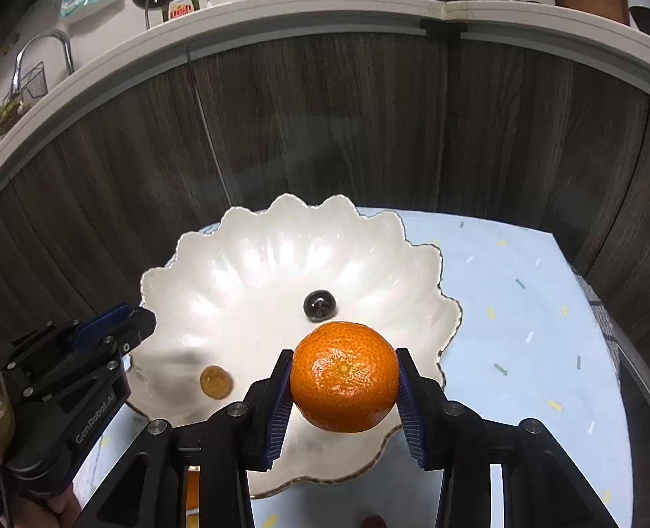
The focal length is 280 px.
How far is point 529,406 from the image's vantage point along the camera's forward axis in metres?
0.165

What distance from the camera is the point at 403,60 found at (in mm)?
382

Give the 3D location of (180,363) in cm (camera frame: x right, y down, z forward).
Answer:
(-13.7, 9.0, 22.5)

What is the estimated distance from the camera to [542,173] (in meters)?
0.311

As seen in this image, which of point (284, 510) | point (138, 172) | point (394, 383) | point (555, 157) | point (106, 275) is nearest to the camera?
point (394, 383)

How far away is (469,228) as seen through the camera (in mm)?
338

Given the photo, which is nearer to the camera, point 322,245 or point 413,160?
point 322,245

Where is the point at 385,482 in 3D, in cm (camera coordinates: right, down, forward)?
(4.1, 15.6, 15.2)

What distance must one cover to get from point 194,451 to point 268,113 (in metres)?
0.437

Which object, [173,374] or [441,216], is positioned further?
[441,216]

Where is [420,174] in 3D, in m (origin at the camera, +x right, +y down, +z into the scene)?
(0.203, -0.196, 0.556)

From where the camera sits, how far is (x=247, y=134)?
395mm

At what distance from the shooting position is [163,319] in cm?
24.0

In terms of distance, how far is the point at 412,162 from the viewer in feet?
1.734

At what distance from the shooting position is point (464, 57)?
13.76 inches

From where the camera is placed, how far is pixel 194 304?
272 millimetres

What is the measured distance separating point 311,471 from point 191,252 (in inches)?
9.64

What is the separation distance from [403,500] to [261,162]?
0.474 meters

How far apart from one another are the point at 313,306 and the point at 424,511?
0.196 meters

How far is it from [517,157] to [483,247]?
0.194 metres

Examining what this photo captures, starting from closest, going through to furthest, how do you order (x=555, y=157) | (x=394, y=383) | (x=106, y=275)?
(x=394, y=383)
(x=555, y=157)
(x=106, y=275)

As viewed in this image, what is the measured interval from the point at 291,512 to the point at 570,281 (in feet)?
1.225
